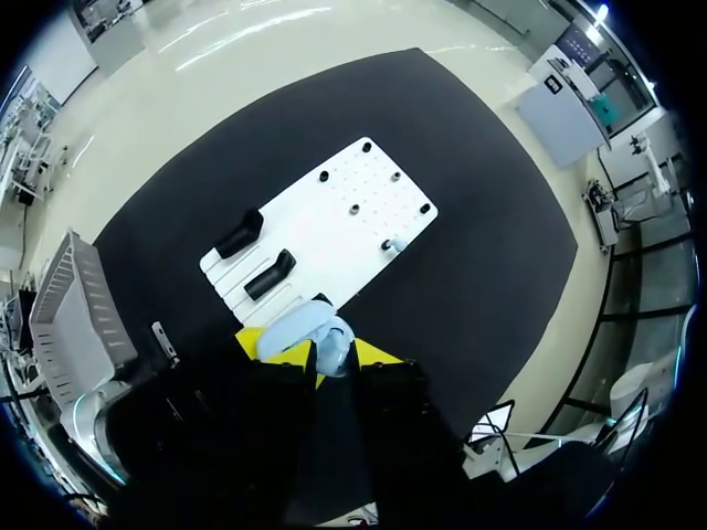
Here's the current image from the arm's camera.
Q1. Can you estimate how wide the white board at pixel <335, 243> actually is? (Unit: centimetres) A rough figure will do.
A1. I'd put it at 16 centimetres.

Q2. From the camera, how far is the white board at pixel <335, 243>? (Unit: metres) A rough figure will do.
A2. Depth: 0.29 metres.

